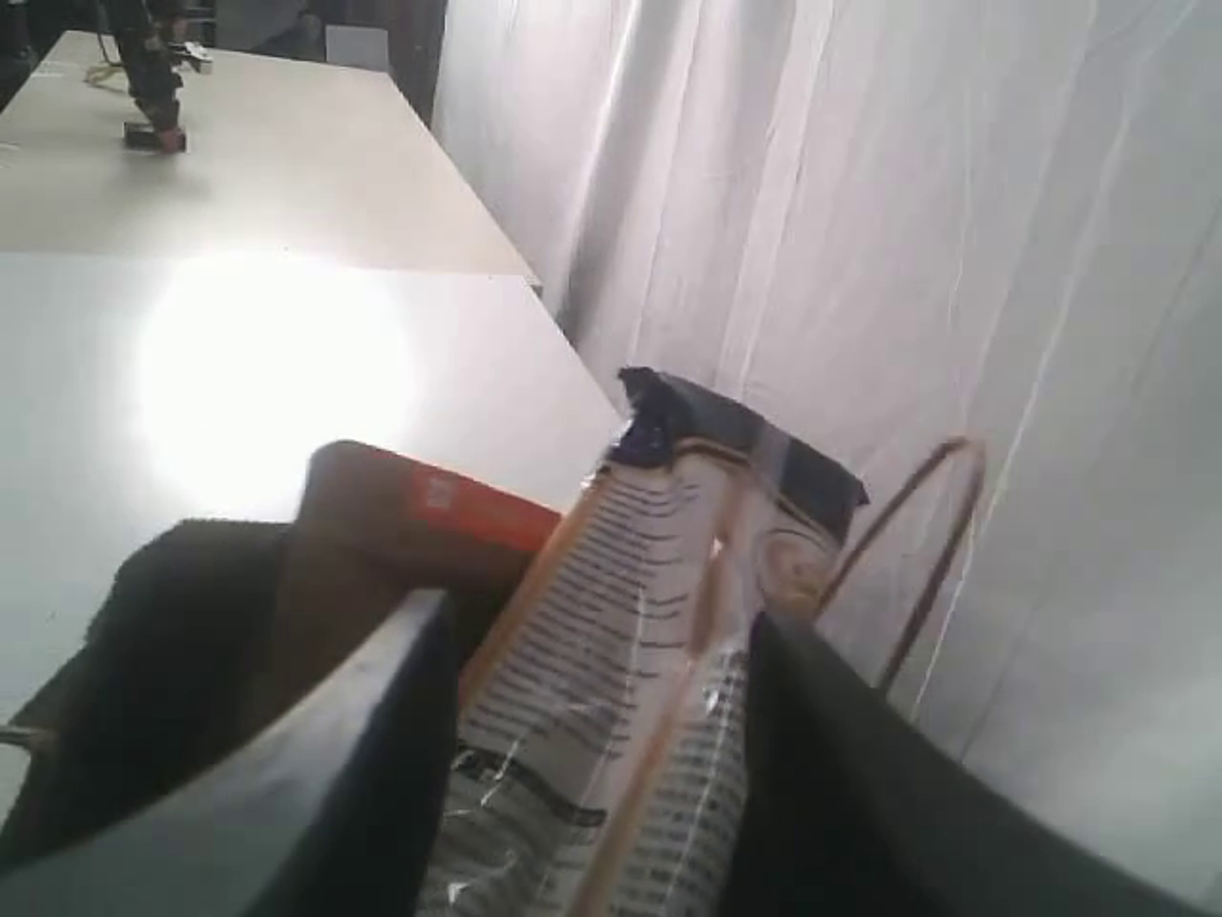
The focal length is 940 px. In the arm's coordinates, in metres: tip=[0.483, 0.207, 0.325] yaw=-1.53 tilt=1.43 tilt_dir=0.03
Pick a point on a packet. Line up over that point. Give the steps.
Packet: at (652, 631)
Spot straight below the gripper: below the image
Error right in the image: about 0.021 m
Error up in the image: about 0.092 m
Image right, in the arm's axes = (cos(yaw), sin(yaw)) = (cos(-1.53), sin(-1.53)) = (0.041, -0.999)
Image up, in the arm's axes = (-sin(yaw), cos(yaw)) = (0.999, 0.041)
Move = error right * image right + error up * image up = 0.021 * (0.041, -0.999) + 0.092 * (0.999, 0.041) = (0.093, -0.017) m
Goal = tip + move = (0.483, 0.207) + (0.093, -0.017) = (0.576, 0.190) m
Distance to move = sqrt(0.093^2 + (-0.017)^2) = 0.095 m
Lined up before the move (within 0.02 m)? 0.095 >= 0.02, so no
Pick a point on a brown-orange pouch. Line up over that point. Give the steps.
Brown-orange pouch: at (382, 516)
Spot straight below the gripper: below the image
Error right in the image: about -0.049 m
Error up in the image: about 0.105 m
Image right, in the arm's axes = (cos(yaw), sin(yaw)) = (cos(-1.53), sin(-1.53)) = (0.041, -0.999)
Image up, in the arm's axes = (-sin(yaw), cos(yaw)) = (0.999, 0.041)
Move = error right * image right + error up * image up = -0.049 * (0.041, -0.999) + 0.105 * (0.999, 0.041) = (0.103, 0.053) m
Goal = tip + move = (0.483, 0.207) + (0.103, 0.053) = (0.586, 0.260) m
Distance to move = sqrt(0.103^2 + 0.053^2) = 0.116 m
Lined up before the move (within 0.02 m)? 0.116 >= 0.02, so no
